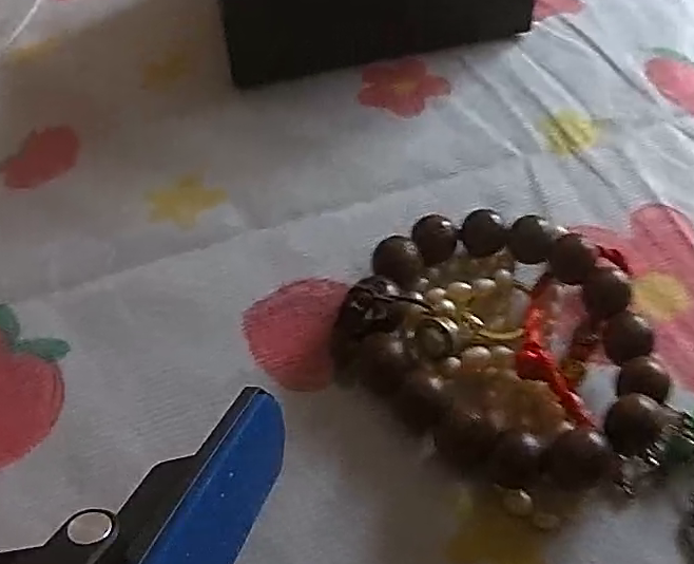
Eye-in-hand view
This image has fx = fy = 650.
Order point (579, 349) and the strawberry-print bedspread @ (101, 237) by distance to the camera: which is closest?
Point (579, 349).

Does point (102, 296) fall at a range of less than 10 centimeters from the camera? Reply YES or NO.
NO.

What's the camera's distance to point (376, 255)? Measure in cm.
17.3 centimeters.

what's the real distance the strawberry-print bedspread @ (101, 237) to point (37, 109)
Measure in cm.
9.2 centimeters.

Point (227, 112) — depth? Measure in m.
0.235 meters.

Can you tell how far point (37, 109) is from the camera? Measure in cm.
24.9 centimeters.

